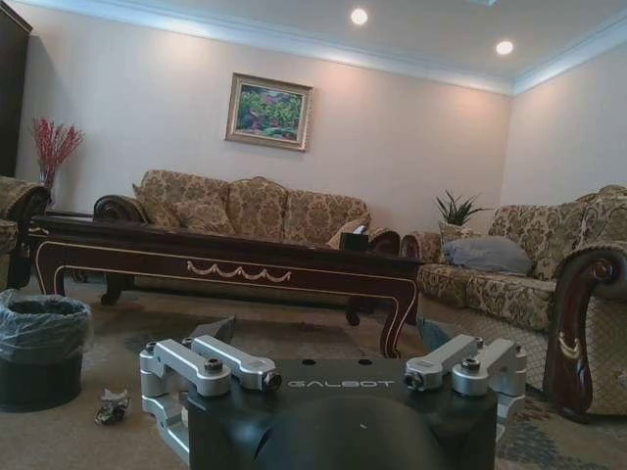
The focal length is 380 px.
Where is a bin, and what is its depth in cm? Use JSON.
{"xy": [39, 348], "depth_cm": 98.3}
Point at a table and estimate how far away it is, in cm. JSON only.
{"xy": [217, 260], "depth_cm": 159.9}
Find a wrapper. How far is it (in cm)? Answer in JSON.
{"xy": [111, 406], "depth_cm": 98.5}
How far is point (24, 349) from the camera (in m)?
0.965
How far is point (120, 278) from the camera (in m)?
2.207
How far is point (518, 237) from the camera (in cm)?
245.0
